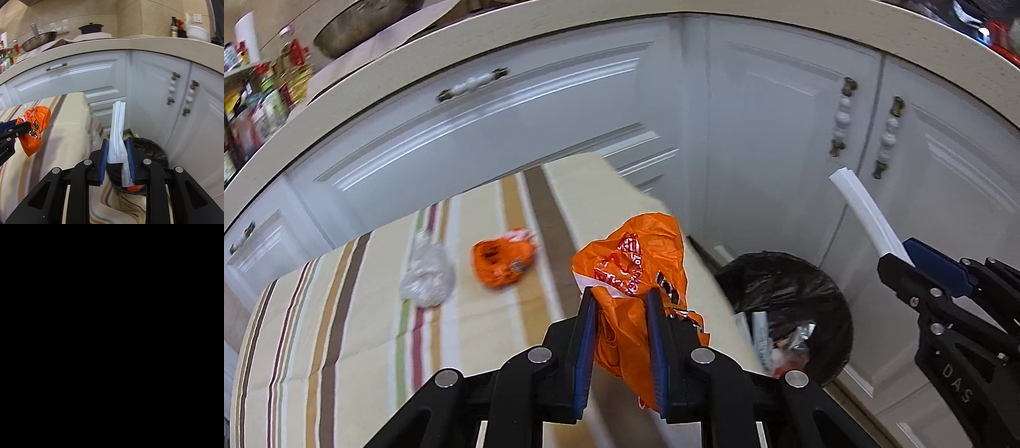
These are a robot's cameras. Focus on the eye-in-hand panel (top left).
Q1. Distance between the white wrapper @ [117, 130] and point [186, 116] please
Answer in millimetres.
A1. 280 mm

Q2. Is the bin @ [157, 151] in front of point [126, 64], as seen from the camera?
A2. yes

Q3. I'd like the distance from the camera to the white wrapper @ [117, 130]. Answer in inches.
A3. 5 in

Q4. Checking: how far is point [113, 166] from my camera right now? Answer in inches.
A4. 16 in

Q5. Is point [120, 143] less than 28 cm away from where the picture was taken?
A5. yes

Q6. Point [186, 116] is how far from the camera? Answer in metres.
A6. 0.28 m

